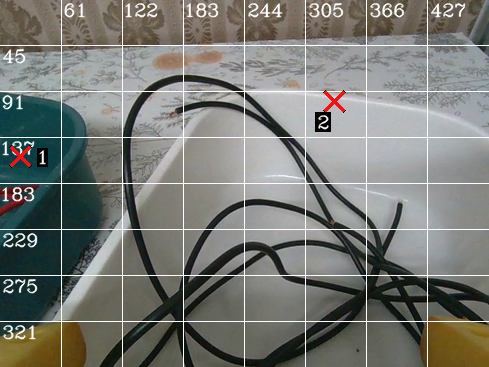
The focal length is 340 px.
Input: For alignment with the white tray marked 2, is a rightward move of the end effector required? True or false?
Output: True.
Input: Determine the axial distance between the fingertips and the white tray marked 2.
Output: Roughly 136 millimetres ahead of the tips.
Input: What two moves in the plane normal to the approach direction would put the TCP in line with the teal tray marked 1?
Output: 157 millimetres to the left and 5 millimetres up should do it.
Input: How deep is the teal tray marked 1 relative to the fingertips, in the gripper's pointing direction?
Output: Around 156 millimetres forward.
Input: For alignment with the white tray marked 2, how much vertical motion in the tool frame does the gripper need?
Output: About 44 millimetres up.
